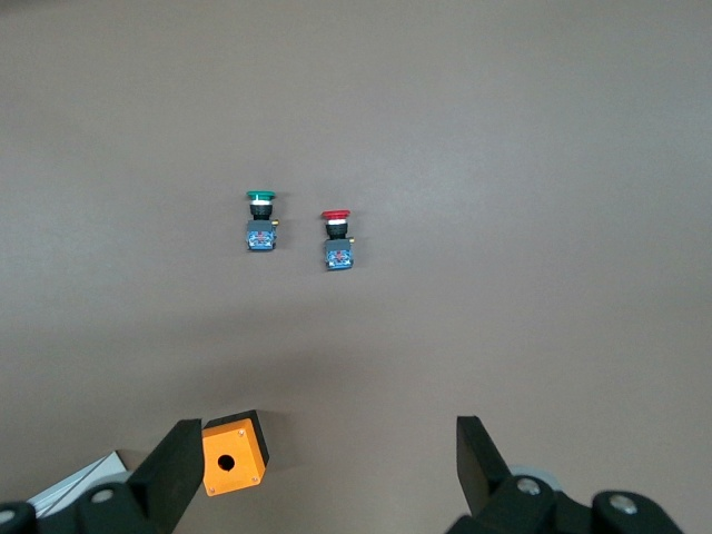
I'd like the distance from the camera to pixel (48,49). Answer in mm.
577mm.
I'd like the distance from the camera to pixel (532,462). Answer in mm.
626mm.
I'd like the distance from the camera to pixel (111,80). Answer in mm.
581mm.
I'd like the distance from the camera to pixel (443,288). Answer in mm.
605mm.
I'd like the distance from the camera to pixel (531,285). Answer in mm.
606mm.
